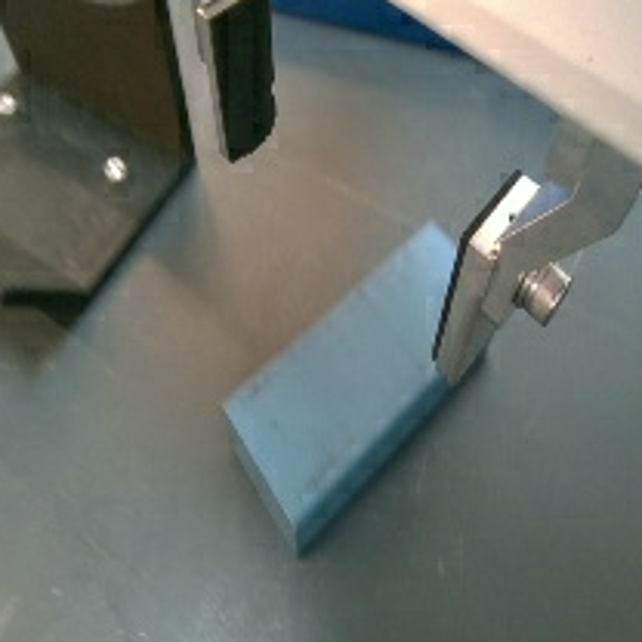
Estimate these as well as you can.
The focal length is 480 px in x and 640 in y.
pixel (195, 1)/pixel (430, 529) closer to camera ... Pixel (195, 1)
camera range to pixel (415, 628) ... 15 centimetres
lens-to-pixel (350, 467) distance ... 15 centimetres
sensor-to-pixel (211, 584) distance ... 16 centimetres
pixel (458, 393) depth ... 19 centimetres
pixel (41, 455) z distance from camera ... 18 centimetres
